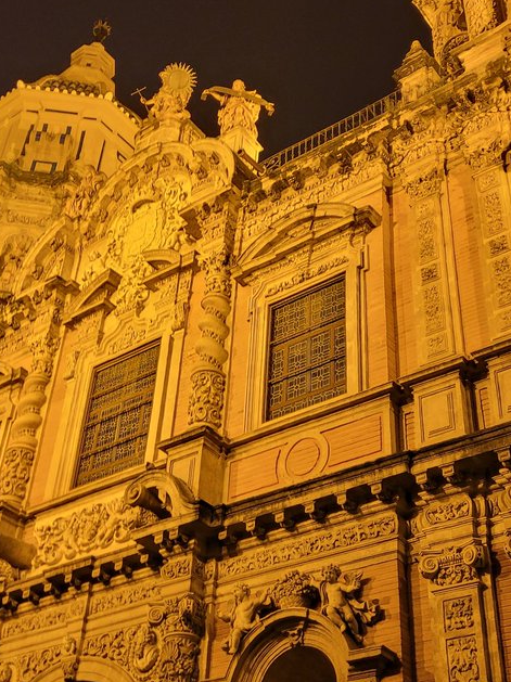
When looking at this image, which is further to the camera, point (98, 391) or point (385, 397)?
point (98, 391)

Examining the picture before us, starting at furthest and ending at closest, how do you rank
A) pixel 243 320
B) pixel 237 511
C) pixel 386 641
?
pixel 243 320 → pixel 237 511 → pixel 386 641

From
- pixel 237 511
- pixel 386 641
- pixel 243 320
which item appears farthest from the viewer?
pixel 243 320

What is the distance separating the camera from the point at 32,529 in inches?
626

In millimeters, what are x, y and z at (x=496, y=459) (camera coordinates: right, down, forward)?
(2563, 1251, 10676)

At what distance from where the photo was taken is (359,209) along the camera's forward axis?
47.5ft

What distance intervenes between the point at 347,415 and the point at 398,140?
15.9 ft

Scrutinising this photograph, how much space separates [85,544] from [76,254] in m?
7.00

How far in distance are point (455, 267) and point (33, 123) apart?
22508 mm

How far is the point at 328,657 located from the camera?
11.2 m

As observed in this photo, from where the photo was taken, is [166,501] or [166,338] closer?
[166,501]

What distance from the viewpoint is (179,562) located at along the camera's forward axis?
12806 mm

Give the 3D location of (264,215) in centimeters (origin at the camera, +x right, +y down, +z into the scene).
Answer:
(14, -213, 1645)

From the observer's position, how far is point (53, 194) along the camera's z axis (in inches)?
1117

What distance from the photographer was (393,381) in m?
12.3

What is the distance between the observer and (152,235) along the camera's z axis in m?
18.2

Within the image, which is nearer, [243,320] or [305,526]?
[305,526]

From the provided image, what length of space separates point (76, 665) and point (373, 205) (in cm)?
777

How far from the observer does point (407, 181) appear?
14407 mm

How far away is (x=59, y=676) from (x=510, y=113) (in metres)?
10.0

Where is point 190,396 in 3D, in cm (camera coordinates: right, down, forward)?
(-97, 81, 1452)

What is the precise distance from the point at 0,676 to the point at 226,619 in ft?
14.2

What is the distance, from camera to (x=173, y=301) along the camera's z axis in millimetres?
16555
